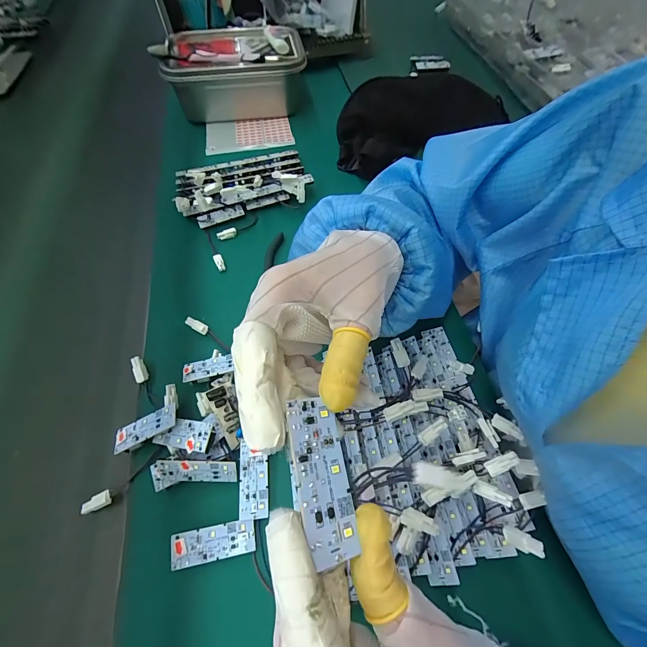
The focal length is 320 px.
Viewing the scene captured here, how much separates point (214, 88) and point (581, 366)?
2.100ft

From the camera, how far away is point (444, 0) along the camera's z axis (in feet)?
2.48

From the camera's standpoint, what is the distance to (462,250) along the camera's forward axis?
32.9 centimetres

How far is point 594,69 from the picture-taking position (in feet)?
1.83

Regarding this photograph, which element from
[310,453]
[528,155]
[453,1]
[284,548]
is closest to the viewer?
[284,548]

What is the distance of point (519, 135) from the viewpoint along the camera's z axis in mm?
260

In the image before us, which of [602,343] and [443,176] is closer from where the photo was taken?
[602,343]

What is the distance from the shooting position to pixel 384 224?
0.686 feet

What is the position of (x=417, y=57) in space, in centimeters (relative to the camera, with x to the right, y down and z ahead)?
(19.5, -55.2, 66.8)

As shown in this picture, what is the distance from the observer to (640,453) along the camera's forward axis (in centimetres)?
14.9

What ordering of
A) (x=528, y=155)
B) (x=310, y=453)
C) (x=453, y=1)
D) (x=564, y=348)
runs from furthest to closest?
(x=453, y=1) > (x=528, y=155) > (x=564, y=348) > (x=310, y=453)

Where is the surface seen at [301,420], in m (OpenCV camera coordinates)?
(-0.010, 0.043, 0.142)

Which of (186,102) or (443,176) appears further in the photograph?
(186,102)

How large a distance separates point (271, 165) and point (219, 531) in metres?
0.49

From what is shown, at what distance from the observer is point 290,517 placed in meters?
0.12

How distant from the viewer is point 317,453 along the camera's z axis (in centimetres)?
13.8

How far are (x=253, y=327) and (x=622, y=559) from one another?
0.23 m

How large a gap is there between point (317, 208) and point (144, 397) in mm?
249

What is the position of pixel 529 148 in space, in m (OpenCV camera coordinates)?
(0.165, -0.140, 0.257)

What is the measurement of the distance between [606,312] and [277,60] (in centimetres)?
61.0

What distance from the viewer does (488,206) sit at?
0.29 meters

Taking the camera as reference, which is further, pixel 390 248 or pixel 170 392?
pixel 170 392

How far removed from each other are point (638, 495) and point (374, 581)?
0.471ft
